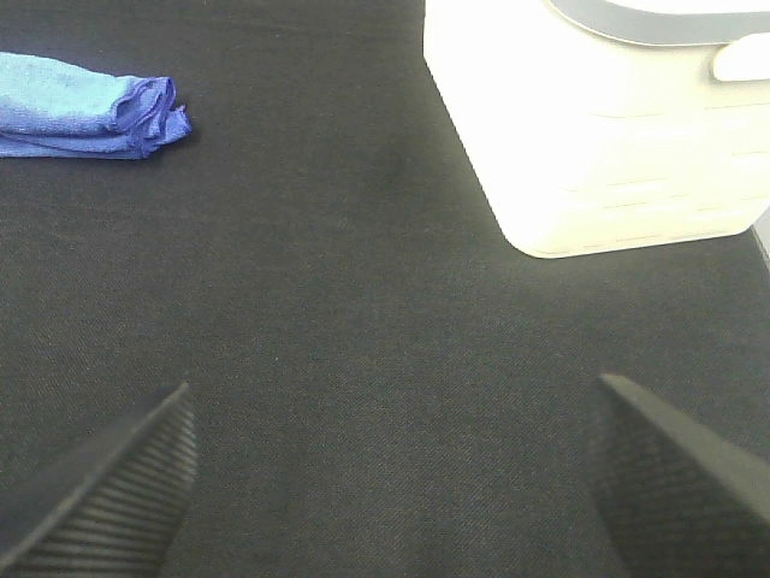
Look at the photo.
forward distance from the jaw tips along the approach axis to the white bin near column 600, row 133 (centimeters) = 23.6
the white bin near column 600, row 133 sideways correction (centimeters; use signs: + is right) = 12.4
